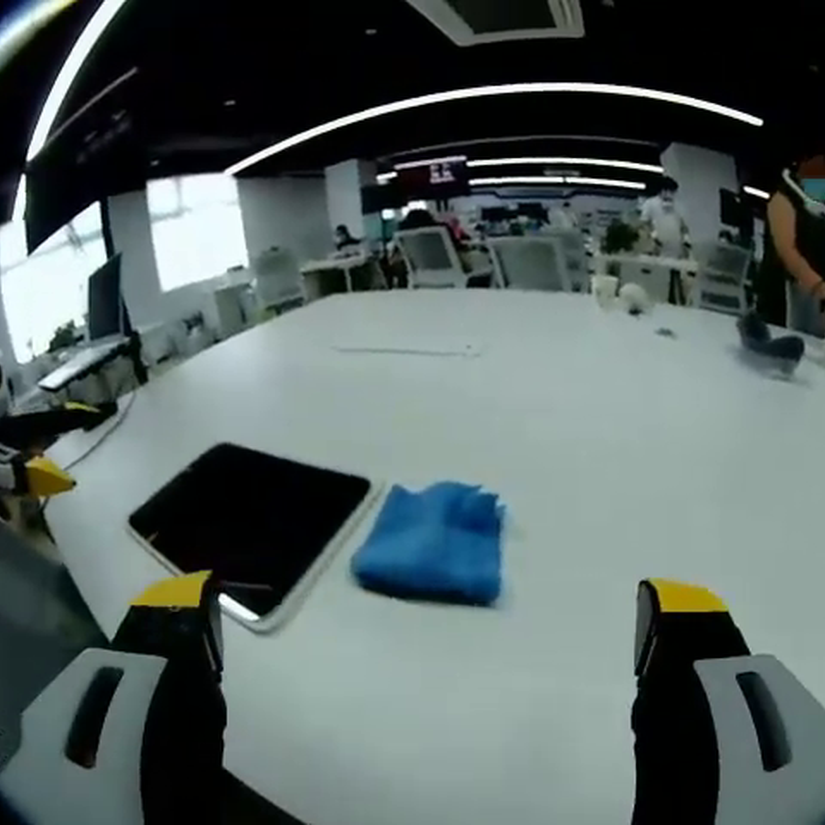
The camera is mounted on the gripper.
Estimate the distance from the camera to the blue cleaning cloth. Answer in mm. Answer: 220
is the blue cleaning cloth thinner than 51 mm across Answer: No
